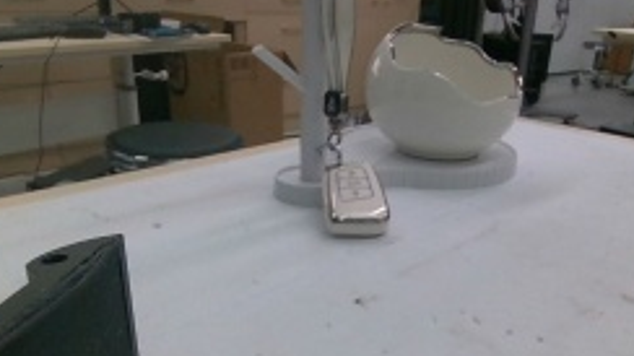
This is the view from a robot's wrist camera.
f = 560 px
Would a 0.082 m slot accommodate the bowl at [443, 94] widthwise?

nope

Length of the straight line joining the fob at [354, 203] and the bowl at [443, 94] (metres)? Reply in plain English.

The segment joining the fob at [354, 203] and the bowl at [443, 94] has a length of 0.129 m.

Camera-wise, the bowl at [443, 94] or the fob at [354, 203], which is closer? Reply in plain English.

The nearer to the camera, of the bowl at [443, 94] and the fob at [354, 203], is the fob.

